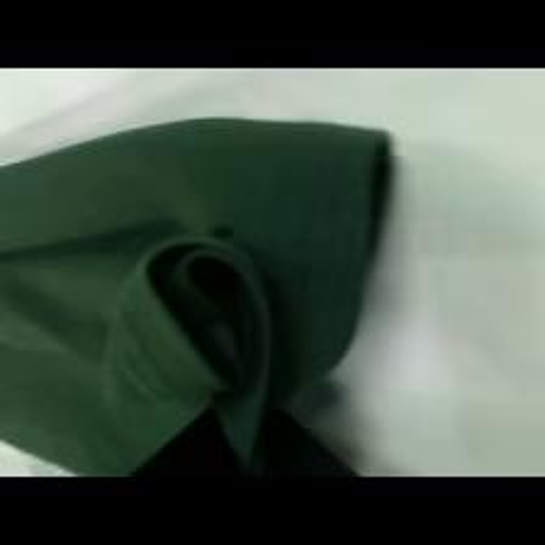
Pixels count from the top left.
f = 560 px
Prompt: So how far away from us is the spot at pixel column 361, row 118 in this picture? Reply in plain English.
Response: Looks like 13.8 cm.

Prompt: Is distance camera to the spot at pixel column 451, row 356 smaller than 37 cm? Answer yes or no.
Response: Yes

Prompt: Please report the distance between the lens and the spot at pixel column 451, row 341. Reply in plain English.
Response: Around 15.0 cm.

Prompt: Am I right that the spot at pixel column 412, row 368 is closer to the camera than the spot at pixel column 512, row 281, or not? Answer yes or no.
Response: No

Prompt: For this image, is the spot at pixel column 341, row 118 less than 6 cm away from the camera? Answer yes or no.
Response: No

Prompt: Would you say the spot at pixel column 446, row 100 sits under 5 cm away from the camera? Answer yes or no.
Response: No

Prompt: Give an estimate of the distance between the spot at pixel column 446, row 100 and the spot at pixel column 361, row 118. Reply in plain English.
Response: 2.1 cm

